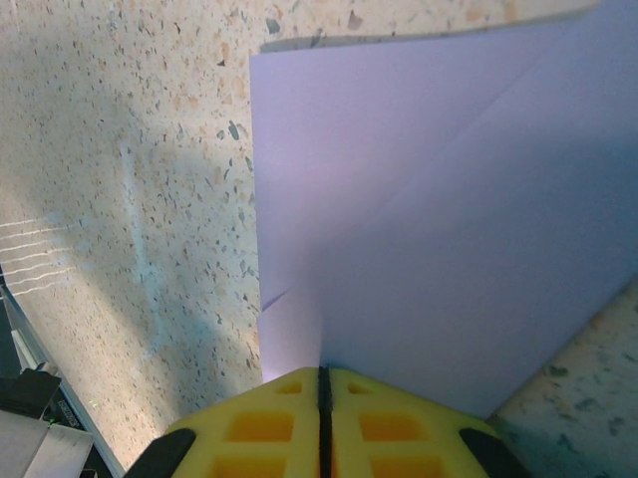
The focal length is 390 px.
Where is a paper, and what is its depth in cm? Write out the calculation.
Position in the image: (446, 186)
Edge pixels: (444, 39), (455, 406)
Apparent size = sqrt((455 - 444)^2 + (406 - 39)^2) = 367 px
Physical size: about 6.2 cm
Distance = focal length * physical size / apparent size = 390 * 6.2 / 367 = 6.6 cm
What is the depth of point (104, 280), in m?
0.203
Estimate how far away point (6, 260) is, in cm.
45.7
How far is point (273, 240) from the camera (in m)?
0.096
